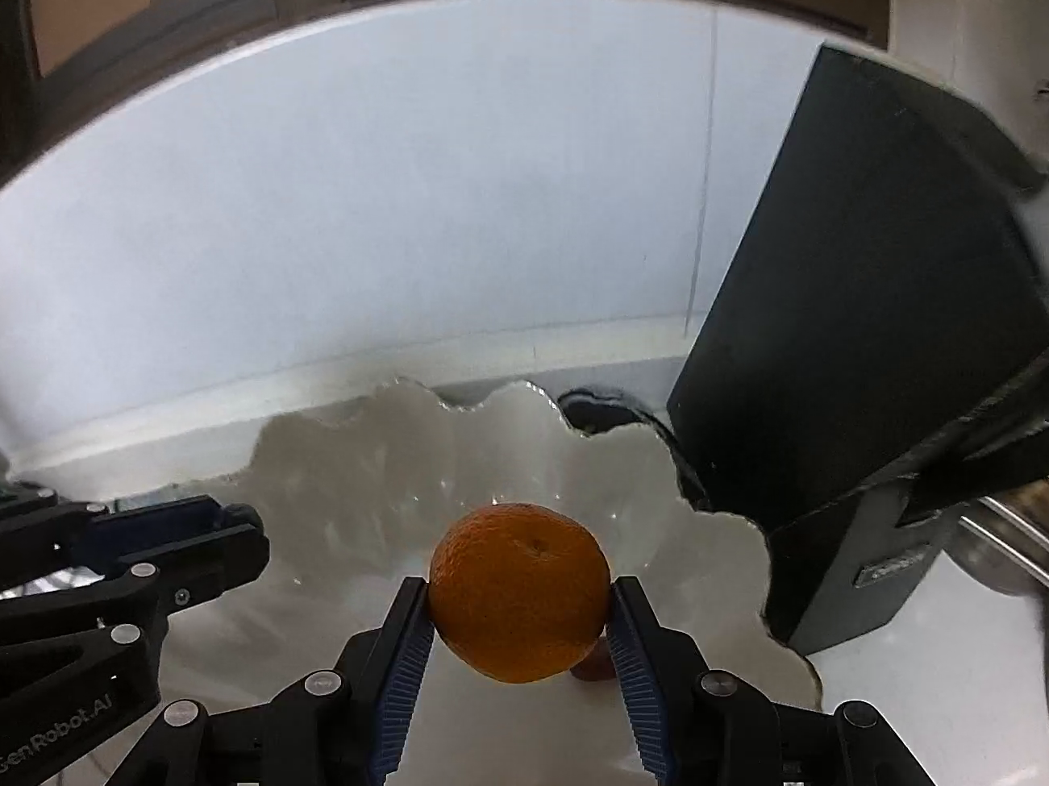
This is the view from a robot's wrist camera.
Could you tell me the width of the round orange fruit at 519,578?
approximately 4 cm
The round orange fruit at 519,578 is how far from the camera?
approximately 11 cm
